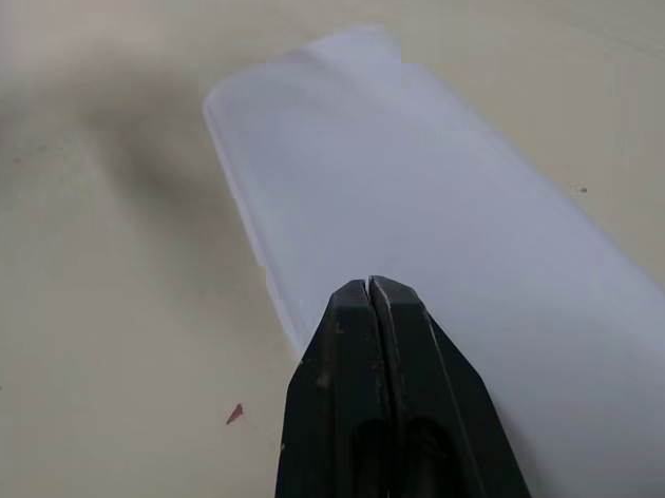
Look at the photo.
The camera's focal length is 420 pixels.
Prompt: What's the distance to the spot at pixel 416,428 from the camera position? A rough figure will do.
Response: 2 inches

Prompt: Depth-wise, the spot at pixel 418,389 or the spot at pixel 88,153: which comes first?
Response: the spot at pixel 418,389

Prompt: Say which is nearer to the lens: the spot at pixel 118,190 or the spot at pixel 357,377.
Response: the spot at pixel 357,377

Prompt: So how far away from us is the spot at pixel 92,168 in this picture? A rough figure will do.
Response: 9 inches

Prompt: Estimate the true distance between the spot at pixel 92,168 and the spot at pixel 418,389. A rough figure will do.
Response: 9 inches

Prompt: Quick check: how far is the spot at pixel 430,351 from the spot at pixel 118,190? A rough figure will do.
Response: 8 inches

